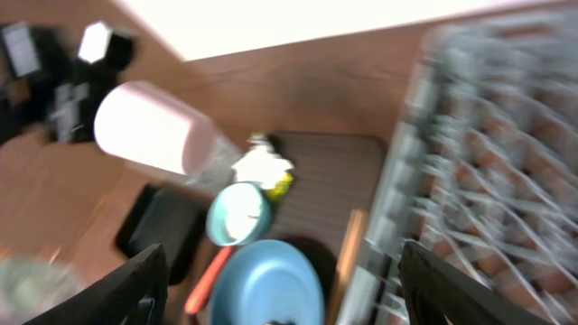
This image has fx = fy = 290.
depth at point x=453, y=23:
0.526 metres
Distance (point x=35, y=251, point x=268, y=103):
0.821 metres
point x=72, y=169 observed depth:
0.896 metres
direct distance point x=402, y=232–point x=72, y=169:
0.960 metres
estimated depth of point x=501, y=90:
0.411 metres
